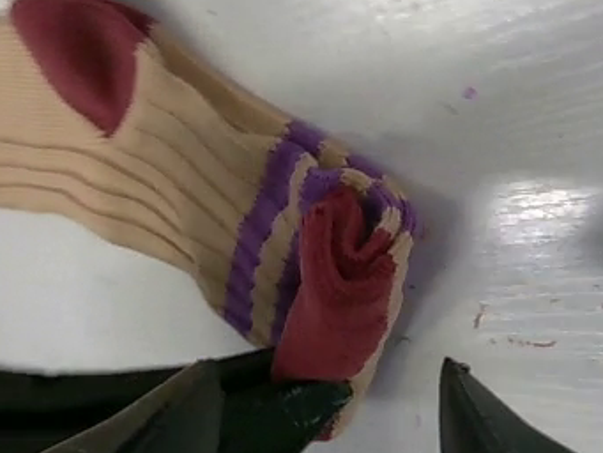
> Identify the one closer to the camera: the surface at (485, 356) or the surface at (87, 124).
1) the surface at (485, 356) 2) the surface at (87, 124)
1
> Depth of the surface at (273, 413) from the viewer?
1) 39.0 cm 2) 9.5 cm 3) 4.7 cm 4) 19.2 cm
4
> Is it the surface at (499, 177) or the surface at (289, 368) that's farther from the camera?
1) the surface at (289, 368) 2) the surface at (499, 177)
1
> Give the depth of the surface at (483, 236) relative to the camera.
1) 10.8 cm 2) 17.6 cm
2
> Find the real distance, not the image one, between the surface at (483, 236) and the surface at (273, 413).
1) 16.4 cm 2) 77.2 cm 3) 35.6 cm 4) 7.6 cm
4
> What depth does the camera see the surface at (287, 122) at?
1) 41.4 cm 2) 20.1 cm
2
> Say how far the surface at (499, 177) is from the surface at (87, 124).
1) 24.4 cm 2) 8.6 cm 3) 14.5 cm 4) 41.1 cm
3
